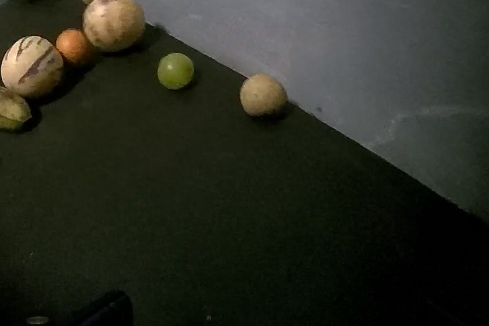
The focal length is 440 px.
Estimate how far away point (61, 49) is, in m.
0.328
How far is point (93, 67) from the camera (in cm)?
33.9
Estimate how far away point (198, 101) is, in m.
0.290
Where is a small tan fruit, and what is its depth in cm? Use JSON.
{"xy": [263, 96], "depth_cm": 26.1}
